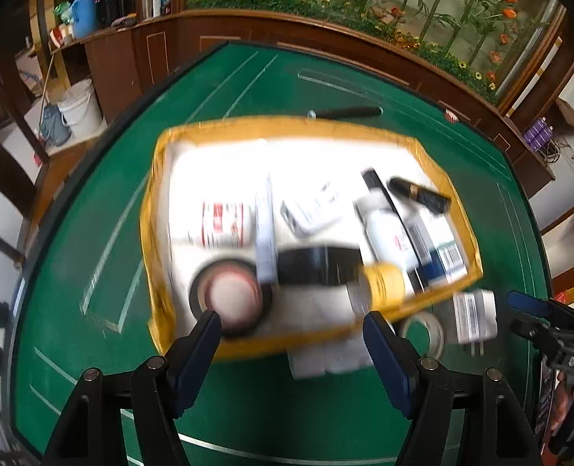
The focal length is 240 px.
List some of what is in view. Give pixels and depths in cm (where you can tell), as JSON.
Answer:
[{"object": "gold band", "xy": [412, 190]}, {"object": "black marker", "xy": [347, 113], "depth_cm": 32.2}, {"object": "clear tape ring", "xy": [422, 332]}, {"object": "yellow-capped bottle", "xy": [387, 285], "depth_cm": 16.4}, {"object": "tape roll", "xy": [232, 297], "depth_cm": 17.2}, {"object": "white plug adapter", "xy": [312, 214], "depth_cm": 19.8}]

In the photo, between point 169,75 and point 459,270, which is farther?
point 169,75

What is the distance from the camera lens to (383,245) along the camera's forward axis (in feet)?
0.635

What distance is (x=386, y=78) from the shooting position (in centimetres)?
45.1

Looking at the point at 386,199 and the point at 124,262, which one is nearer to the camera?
the point at 124,262

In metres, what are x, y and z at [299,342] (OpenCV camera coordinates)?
(0.007, 0.065, 0.134)

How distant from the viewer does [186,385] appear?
64 mm

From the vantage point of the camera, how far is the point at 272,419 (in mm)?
141

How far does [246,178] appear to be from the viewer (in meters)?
0.224

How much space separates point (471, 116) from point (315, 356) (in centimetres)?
146.3

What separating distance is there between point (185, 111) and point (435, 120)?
0.484m

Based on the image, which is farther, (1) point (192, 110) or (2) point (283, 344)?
(1) point (192, 110)

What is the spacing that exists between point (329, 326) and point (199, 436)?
13.7cm

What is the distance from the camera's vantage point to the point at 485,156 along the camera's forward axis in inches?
16.15

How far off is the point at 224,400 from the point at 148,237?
12.9cm

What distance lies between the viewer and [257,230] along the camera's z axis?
0.613 ft

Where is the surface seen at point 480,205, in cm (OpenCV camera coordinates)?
(32.0, -5.1, 30.7)

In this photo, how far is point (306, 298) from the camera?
18.6cm
